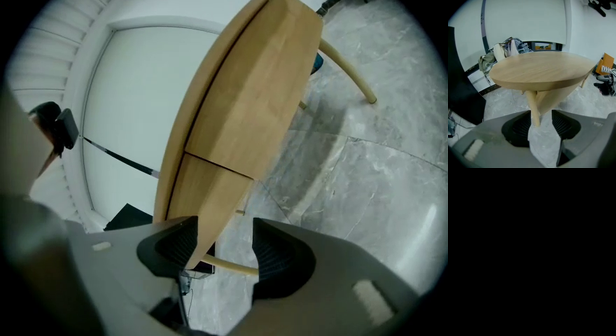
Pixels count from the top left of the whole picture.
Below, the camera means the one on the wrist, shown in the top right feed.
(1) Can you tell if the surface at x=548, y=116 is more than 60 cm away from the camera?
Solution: Nope.
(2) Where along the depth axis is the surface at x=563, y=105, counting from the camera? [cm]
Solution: Estimated at 43.3 cm.
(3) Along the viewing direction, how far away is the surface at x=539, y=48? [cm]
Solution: About 104.7 cm.
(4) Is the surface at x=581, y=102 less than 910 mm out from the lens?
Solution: Yep.
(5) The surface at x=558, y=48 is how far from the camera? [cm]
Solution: Roughly 112.5 cm.
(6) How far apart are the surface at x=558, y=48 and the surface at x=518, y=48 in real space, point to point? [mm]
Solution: Just about 1190 mm.
